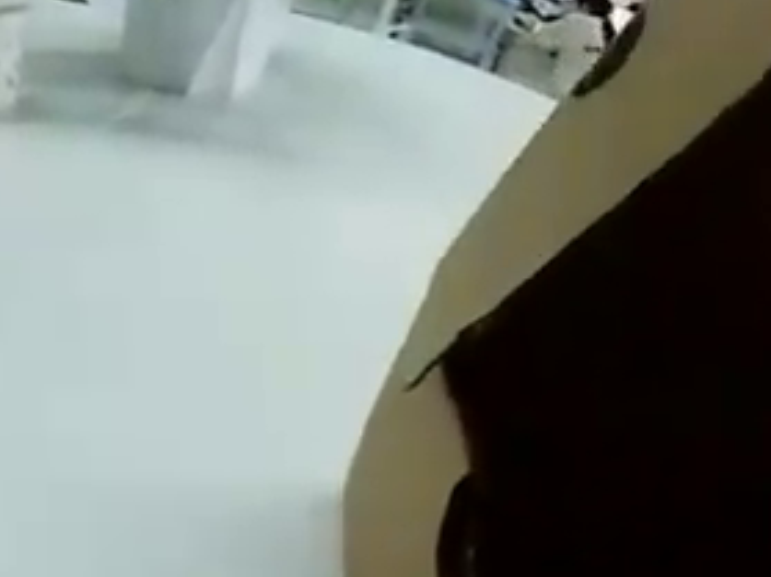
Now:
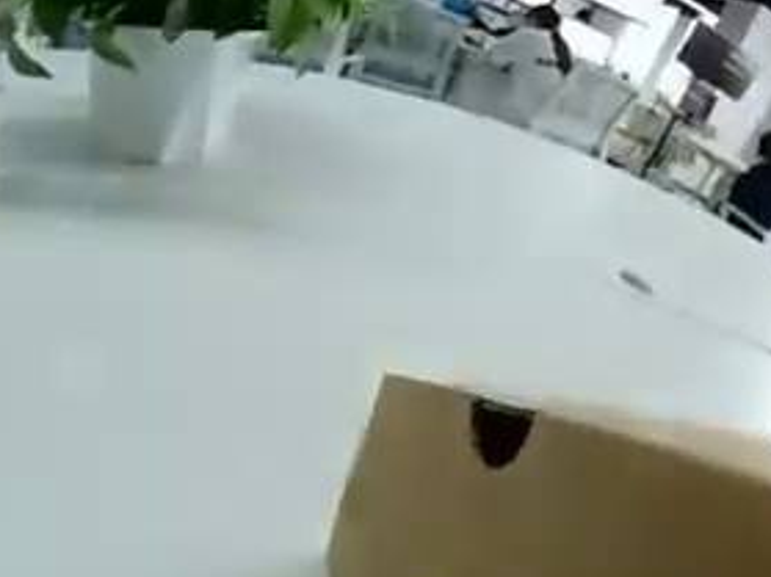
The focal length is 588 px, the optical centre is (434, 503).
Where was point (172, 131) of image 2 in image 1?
[204, 60]
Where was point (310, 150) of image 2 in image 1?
[347, 96]
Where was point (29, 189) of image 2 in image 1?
[53, 110]
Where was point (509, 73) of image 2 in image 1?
[556, 57]
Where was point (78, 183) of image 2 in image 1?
[101, 106]
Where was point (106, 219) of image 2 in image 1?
[124, 140]
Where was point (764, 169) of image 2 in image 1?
out of view
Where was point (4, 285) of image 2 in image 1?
[6, 195]
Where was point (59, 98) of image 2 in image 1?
[93, 29]
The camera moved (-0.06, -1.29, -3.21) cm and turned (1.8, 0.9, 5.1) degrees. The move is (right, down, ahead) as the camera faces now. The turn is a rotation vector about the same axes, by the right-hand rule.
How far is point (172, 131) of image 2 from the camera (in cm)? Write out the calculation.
In image 1: (204, 60)
Lens distortion: too large to triangulate
Estimated depth ≈ 37.6 cm
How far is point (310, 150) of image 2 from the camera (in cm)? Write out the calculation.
In image 1: (347, 96)
Lens distortion: too large to triangulate
Estimated depth ≈ 50.6 cm
